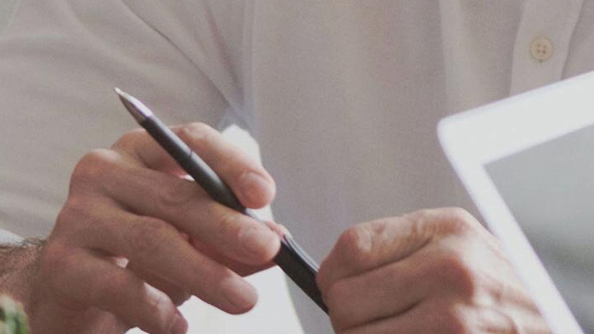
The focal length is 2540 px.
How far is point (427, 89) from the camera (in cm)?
140.9
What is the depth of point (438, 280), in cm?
105.5
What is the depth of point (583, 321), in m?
0.937
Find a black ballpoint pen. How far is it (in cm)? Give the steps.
Pixel: (225, 196)
Endpoints: (117, 91), (325, 306)
Size in pixels = √((325 - 117)² + (306 - 91)²) = 299 px
Real size ≈ 12.8 cm
Distance = focal length · real size / size in pixels = 2540 · 12.8 / 299 = 108.7 cm
